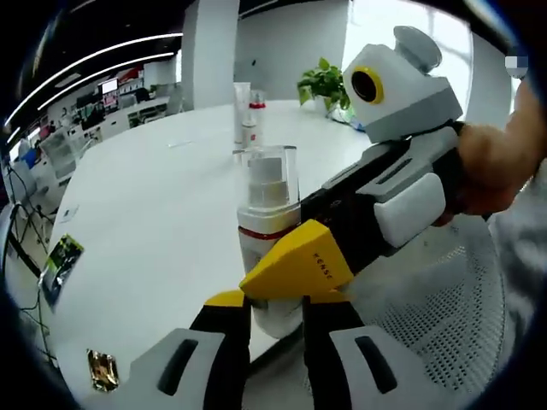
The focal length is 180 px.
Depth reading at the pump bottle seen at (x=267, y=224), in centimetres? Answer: ~8.1cm.
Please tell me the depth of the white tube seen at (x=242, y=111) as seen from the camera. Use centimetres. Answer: ~37.5cm.
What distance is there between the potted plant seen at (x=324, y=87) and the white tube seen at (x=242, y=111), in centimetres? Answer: ~75.8cm.
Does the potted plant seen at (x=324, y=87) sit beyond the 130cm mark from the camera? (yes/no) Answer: No.
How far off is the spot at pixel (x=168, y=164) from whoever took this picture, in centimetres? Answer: ~39.5cm.
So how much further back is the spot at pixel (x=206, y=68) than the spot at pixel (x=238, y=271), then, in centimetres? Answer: ~184.4cm.
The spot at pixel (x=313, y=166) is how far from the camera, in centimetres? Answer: ~43.4cm.
